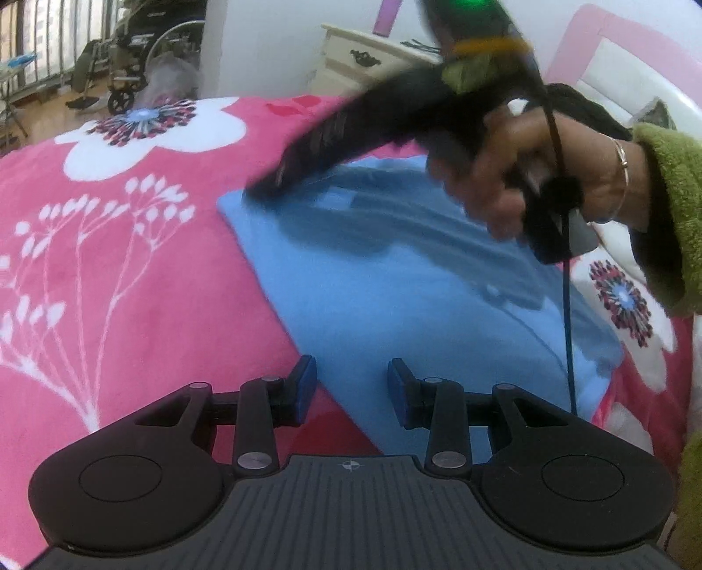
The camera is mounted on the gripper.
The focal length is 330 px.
**Question:** how far away is pixel 491,214 from the camera in this shot
(Unit: cm)
**Answer:** 17.4

**Question:** please estimate depth for pixel 150,232
(Unit: cm)
**Answer:** 18.4

**Question:** How far from the camera would you say pixel 386,315 is, in cm?
**Answer:** 18.4

**Question:** How far back from the lens is pixel 547,79, in cm?
**Answer:** 79.4

**Question:** Can you tell how far pixel 318,200 is from the camera, in cm?
**Answer:** 22.6

**Question:** Let me know how far beyond pixel 255,443 pixel 134,214 sits along the viewing direction. (Unit: cm)
**Answer:** 12.0

